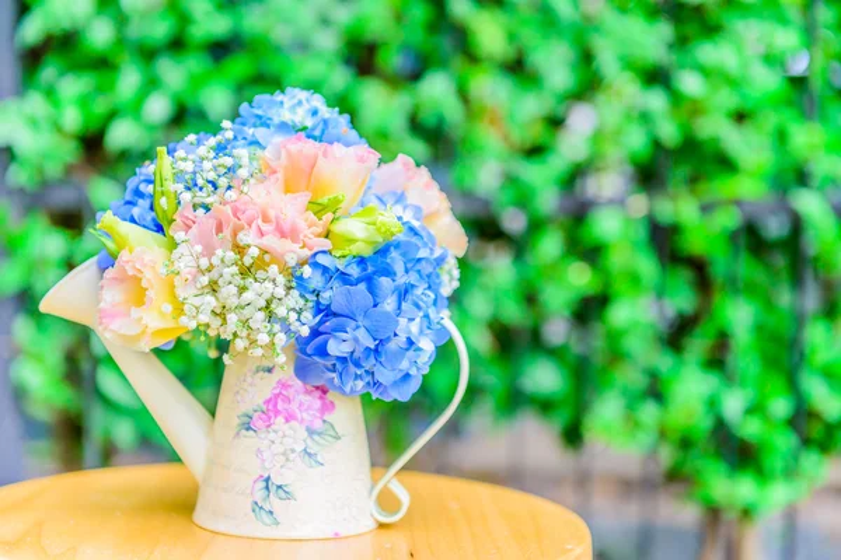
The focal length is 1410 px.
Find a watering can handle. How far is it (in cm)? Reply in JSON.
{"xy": [422, 438], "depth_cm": 100.5}
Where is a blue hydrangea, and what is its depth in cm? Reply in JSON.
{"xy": [374, 318], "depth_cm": 91.3}
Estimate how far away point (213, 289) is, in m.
0.930
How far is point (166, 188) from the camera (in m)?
0.947
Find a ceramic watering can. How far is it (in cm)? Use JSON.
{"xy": [262, 436], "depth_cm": 96.4}
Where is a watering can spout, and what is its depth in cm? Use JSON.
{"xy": [139, 370], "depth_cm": 100.3}
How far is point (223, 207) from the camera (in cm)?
92.4
